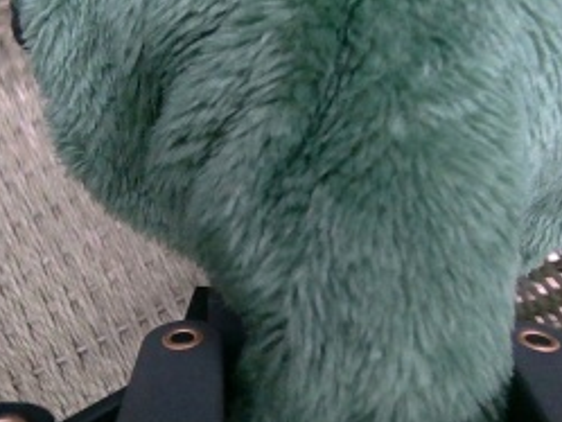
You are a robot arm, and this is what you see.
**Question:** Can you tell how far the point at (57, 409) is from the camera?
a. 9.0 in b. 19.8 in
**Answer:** a. 9.0 in

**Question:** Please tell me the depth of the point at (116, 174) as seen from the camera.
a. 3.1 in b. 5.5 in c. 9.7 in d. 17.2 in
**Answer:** a. 3.1 in

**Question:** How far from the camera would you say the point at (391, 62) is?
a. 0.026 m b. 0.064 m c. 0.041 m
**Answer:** b. 0.064 m

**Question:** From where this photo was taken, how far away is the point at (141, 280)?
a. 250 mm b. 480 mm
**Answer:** a. 250 mm

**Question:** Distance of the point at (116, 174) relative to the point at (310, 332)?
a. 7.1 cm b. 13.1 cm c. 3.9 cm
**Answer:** c. 3.9 cm

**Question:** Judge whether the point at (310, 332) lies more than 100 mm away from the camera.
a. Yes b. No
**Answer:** b. No

